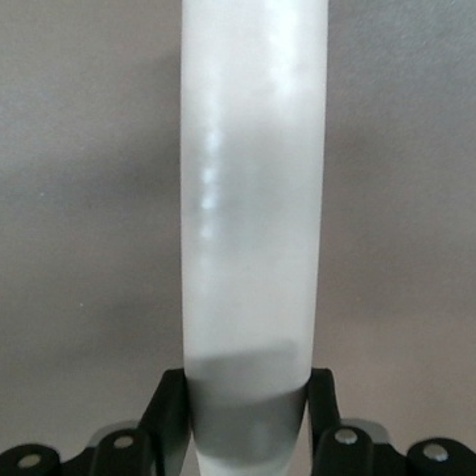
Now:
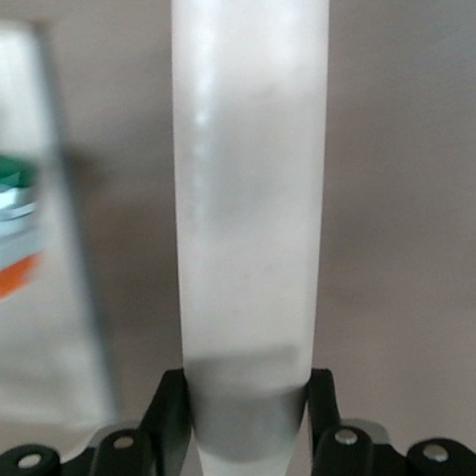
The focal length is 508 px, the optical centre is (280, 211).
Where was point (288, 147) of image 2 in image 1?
moved
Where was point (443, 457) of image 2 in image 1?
on the gripper
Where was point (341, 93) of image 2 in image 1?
out of view
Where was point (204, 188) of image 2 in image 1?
moved
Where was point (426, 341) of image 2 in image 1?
[40, 336]
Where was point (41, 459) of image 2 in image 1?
on the gripper
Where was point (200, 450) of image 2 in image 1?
moved
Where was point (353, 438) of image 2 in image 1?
on the gripper
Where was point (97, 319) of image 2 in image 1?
out of view
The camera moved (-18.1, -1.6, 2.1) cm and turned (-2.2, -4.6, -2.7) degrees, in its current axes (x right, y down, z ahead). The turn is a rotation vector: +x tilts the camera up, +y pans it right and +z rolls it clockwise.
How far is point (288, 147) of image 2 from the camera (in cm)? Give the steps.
Match in image 1: it moved, so can't triangulate
Estimated depth ≈ 12.0 cm
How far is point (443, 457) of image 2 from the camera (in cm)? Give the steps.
Match in image 1: it moves with the camera, so can't triangulate
Estimated depth ≈ 10.6 cm
